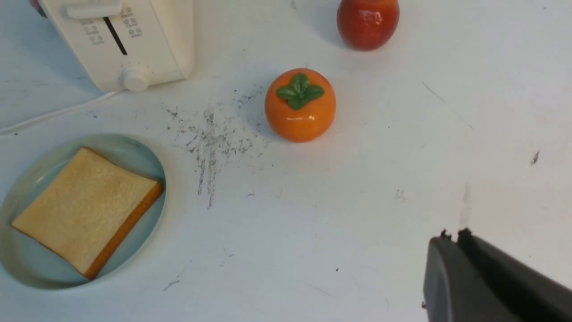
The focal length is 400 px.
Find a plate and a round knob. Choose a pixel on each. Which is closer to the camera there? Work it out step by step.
Plate: at (40, 269), depth ~ 42.4 cm
Round knob: at (136, 75), depth ~ 48.5 cm
Compare the depths: 42.4 < 48.5
Answer: plate
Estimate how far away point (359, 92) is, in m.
0.514
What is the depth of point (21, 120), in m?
0.542
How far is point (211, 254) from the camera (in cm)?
41.9
